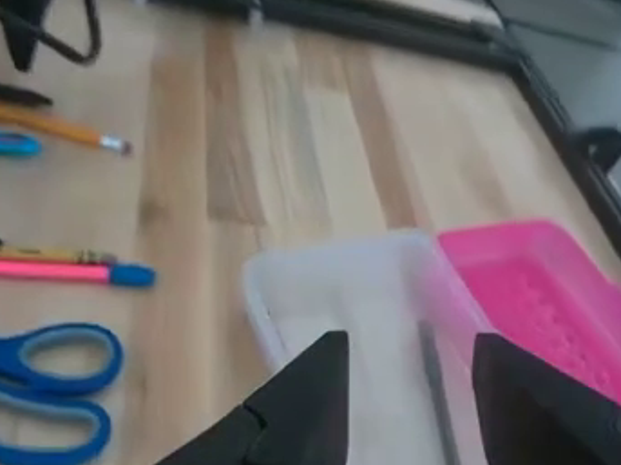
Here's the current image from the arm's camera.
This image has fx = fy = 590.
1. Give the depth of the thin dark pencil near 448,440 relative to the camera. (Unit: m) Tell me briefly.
0.324 meters or so.
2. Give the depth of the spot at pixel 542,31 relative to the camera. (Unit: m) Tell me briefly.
3.276 meters or so.
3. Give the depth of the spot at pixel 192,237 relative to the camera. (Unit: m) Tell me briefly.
0.382 meters or so.
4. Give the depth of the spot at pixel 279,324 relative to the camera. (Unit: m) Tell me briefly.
0.350 meters or so.
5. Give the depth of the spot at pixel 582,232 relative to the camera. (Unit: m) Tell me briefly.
0.512 meters or so.
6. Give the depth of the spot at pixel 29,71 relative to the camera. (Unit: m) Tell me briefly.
0.447 meters or so.
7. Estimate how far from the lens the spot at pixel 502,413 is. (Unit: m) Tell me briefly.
It's roughly 0.087 meters from the lens.
